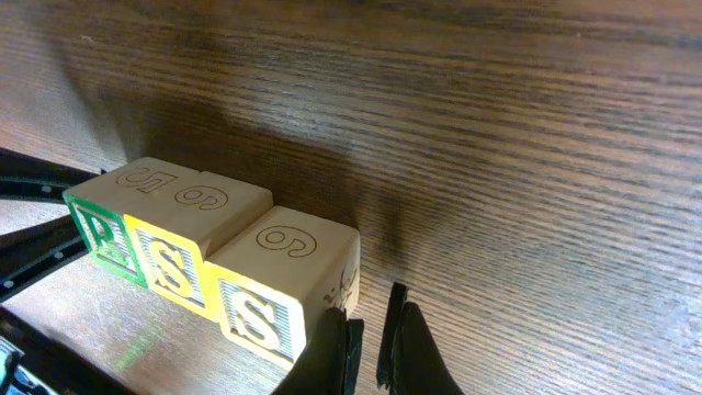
(1) Okay, the point at 264,353 versus the point at 641,128: which one's closer to the camera?
Solution: the point at 641,128
(2) depth of the point at 17,181
Report lengths in m. A rough figure will do.
Solution: 0.11 meters
(3) I need to know if the point at 579,185 is closer than 0.048 meters to the camera.
Solution: nope
